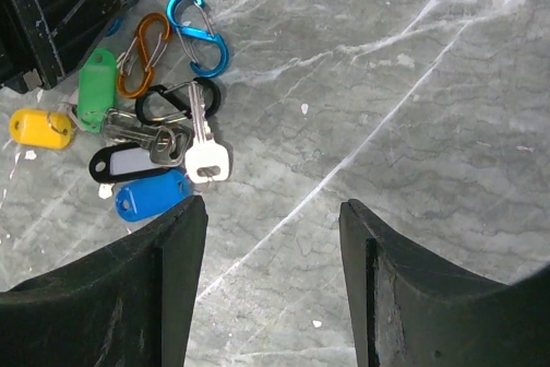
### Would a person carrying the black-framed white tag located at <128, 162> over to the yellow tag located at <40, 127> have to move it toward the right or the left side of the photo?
left

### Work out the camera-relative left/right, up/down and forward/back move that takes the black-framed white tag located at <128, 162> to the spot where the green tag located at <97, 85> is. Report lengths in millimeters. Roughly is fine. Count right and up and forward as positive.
(-23, 44, 13)

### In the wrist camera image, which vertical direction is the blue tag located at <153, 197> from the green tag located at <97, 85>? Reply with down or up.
down

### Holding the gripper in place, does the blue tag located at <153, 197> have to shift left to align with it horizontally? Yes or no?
No

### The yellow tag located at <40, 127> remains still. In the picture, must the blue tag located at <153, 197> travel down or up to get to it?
up

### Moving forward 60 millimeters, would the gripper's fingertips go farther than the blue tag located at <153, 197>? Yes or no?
Yes

